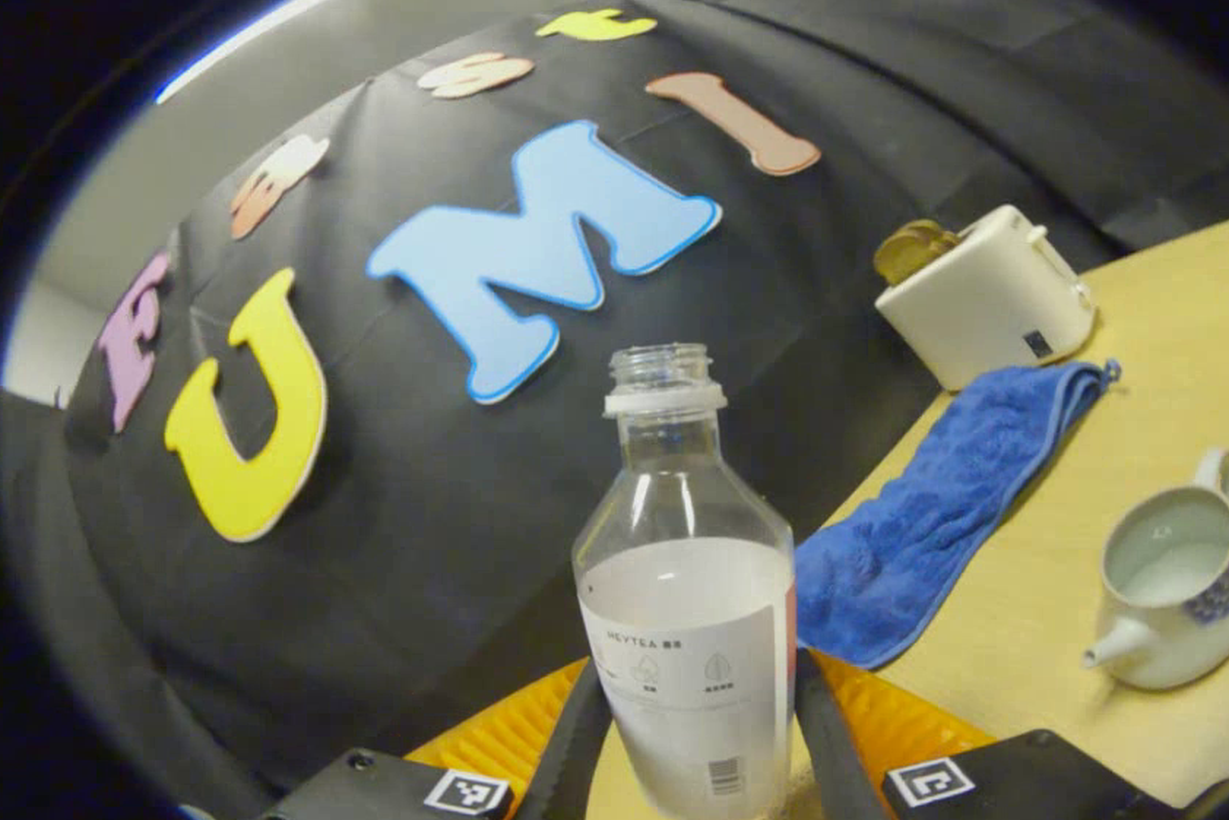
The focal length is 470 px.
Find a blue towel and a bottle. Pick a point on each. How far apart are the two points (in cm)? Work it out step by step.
Blue towel: at (879, 563), depth ≈ 34.3 cm
Bottle: at (684, 541), depth ≈ 10.5 cm
Difference in the image plane ≈ 17.6 cm
Depth difference = 34.3 − 10.5 = 23.8 cm
Distance = √(difference in the image plane² + depth difference²) = √(17.6² + 23.8²) = 29.6 cm
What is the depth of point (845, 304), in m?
0.601
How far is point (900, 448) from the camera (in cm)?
58.5
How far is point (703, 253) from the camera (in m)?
0.573
